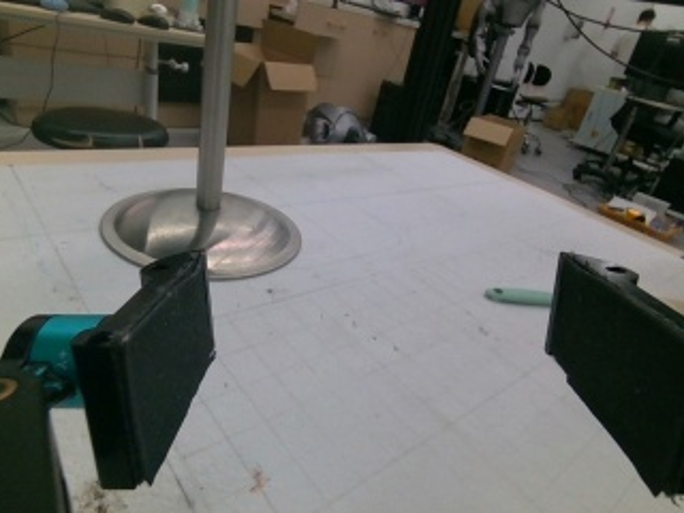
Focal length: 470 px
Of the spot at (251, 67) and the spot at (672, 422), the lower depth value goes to the spot at (672, 422).
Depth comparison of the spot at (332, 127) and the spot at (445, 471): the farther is the spot at (332, 127).
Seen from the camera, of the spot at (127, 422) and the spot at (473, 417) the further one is the spot at (473, 417).
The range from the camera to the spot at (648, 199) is 288.8 centimetres.
